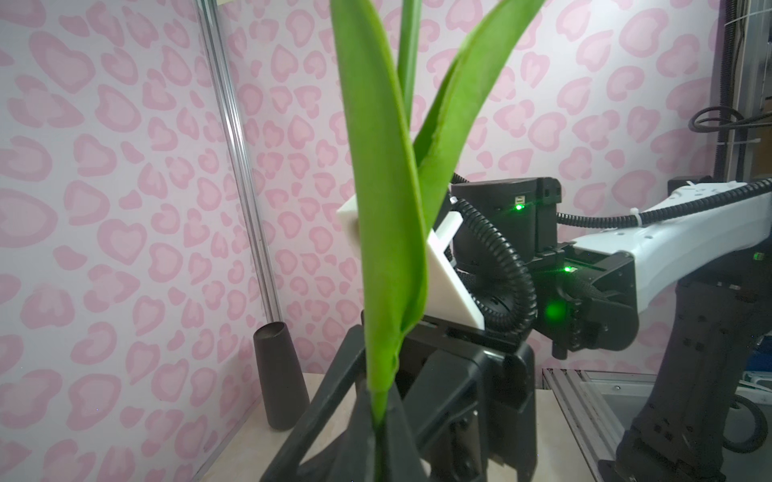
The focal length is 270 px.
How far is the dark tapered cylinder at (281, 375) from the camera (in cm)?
56.6
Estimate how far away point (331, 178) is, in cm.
70.0
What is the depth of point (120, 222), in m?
0.469
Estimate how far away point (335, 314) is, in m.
0.792
